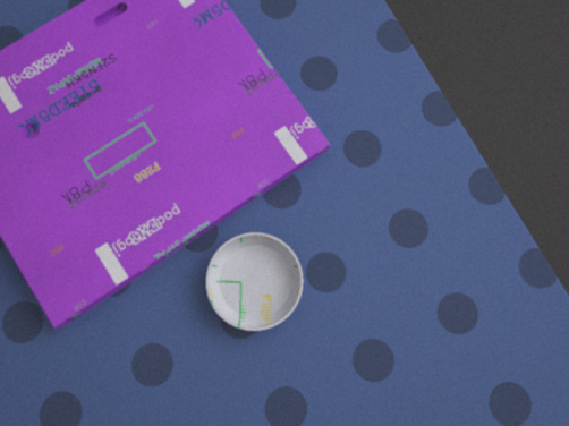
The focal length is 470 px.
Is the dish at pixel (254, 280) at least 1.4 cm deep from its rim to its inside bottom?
no
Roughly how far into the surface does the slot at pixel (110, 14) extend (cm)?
0.5 cm
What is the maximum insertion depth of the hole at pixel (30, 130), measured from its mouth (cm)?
0.3 cm
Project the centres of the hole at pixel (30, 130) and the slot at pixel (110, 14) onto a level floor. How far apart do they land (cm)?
8.7 cm
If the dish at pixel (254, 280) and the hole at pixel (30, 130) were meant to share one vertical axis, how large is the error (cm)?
16.0 cm
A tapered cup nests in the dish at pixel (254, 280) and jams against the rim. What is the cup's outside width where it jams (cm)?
5.2 cm
